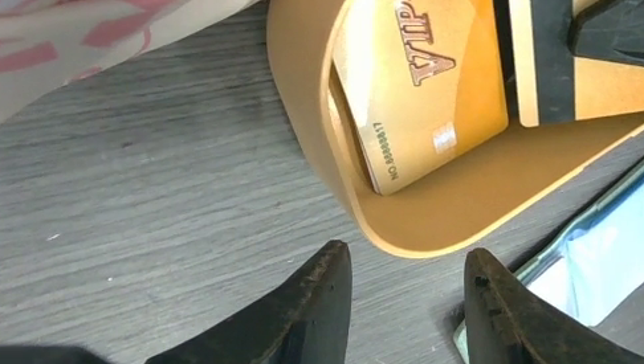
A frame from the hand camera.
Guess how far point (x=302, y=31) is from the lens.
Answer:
5 inches
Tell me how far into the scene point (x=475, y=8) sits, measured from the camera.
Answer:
7 inches
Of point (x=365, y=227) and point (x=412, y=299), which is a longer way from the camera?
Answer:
Point (x=412, y=299)
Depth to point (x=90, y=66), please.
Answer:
4 inches
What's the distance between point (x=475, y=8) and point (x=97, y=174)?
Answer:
5 inches
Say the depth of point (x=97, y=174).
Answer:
6 inches
